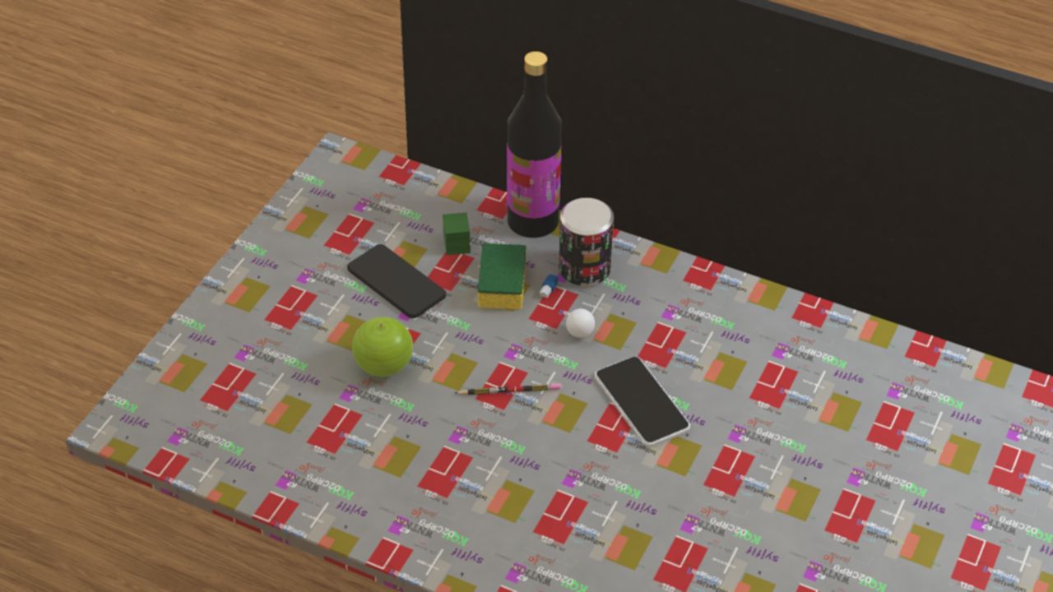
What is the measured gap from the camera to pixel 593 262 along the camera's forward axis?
259.4 centimetres

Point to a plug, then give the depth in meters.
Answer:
(549, 285), 2.615 meters

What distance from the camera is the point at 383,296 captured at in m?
2.607

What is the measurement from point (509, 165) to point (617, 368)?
0.338 m

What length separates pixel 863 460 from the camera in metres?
2.419

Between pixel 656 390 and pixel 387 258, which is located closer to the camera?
pixel 656 390

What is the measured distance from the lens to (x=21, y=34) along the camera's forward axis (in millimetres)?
4245

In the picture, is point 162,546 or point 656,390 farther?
point 162,546

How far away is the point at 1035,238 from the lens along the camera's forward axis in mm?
2716

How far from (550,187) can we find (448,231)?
0.519 feet

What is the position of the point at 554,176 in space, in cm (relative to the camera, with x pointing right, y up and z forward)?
(3.9, 16.9, 262.9)

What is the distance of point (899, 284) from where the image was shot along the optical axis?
2896mm

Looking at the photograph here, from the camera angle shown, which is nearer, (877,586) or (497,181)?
(877,586)

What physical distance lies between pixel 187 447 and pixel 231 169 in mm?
1593

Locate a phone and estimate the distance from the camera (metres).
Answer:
[396, 281], 2.624 metres

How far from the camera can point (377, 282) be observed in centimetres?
262.3

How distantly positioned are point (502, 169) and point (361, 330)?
28.30 inches

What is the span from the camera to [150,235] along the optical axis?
12.452ft

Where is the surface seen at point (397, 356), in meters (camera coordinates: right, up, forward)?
(-0.171, -0.080, 2.466)
